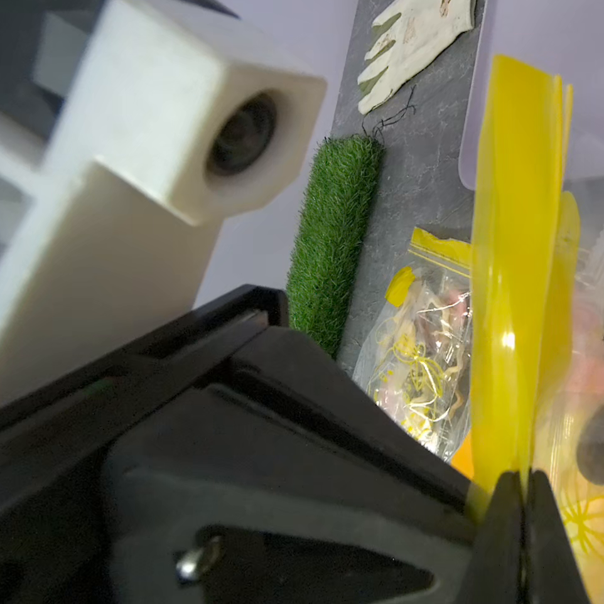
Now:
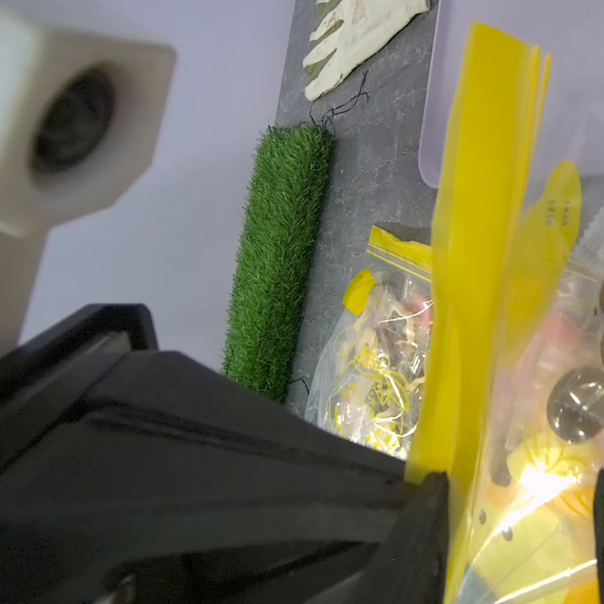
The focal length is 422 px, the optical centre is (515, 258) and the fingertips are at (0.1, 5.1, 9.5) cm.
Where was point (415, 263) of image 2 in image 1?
[452, 259]
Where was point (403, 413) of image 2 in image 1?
[436, 399]
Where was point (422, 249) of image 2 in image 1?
[459, 246]
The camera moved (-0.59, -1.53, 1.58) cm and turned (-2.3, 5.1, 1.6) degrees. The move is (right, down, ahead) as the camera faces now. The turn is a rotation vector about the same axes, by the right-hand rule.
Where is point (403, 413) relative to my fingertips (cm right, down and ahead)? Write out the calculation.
Match in image 1: (436, 399)
Lens distortion: small
Corrected for the turn = (436, 399) rotated by (2.3, -5.1, -1.6) degrees = (401, 386)
Parallax in y = 386 - 413 = -27 px
Pixels from centre = 386 - 258 = 128 px
Depth = (focal length * move down - pixels from centre * move ahead) / parallax = (422 * (-1.53) - 128 * 1.58) / (-27) = (-645.66 - 202.24) / (-27) = -847.9 / (-27) = 31.4 cm
Right of the camera: about -8.4 cm
Down from the camera: about 10.7 cm
From the fingertips = (right, down, depth) - fingertips = (-8.4, 10.7, 31.4) - (0.1, 5.1, 9.5) = (-8.5, 5.6, 21.9) cm
Between the fingers? no
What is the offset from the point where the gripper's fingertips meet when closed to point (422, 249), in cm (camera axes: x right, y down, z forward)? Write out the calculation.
Match in image 1: (459, 246)
Lens distortion: small
Corrected for the turn = (459, 246) rotated by (2.3, -5.1, -1.6) degrees = (420, 231)
Parallax in y = 231 - 249 = -18 px
Pixels from centre = 231 - 258 = -27 px
Depth = (focal length * move down - pixels from centre * move ahead) / parallax = (422 * (-1.53) - (-27) * 1.58) / (-18) = (-645.66 - (-42.66)) / (-18) = -603 / (-18) = 33.5 cm
Right of the camera = (x - centre x) * depth / focal length = (422 - 515) * 33.5 / 422 = -7.4 cm
Down from the camera = (y - centre y) * depth / focal length = (249 - 258) * 33.5 / 422 = -0.7 cm
From the fingertips = (right, down, depth) - fingertips = (-7.4, -0.7, 33.5) - (0.1, 5.1, 9.5) = (-7.5, -5.8, 24.0) cm
Between the fingers? no
